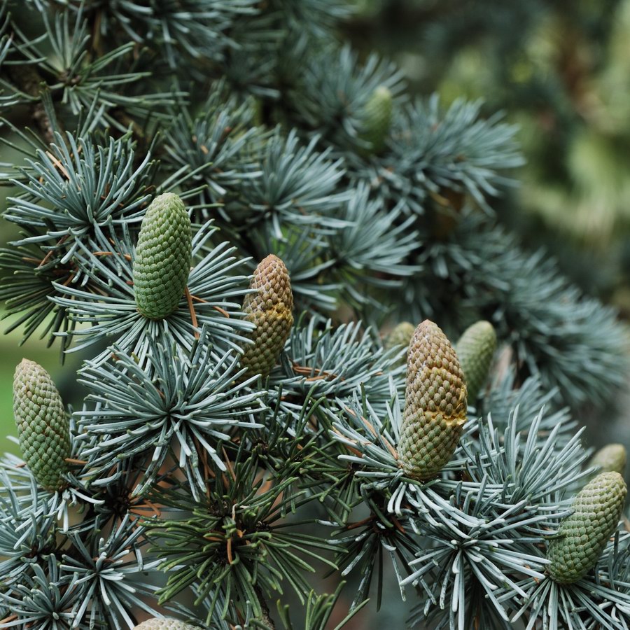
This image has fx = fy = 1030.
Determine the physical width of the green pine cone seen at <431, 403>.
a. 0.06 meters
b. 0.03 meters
b

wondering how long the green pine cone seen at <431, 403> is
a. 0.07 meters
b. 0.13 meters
a

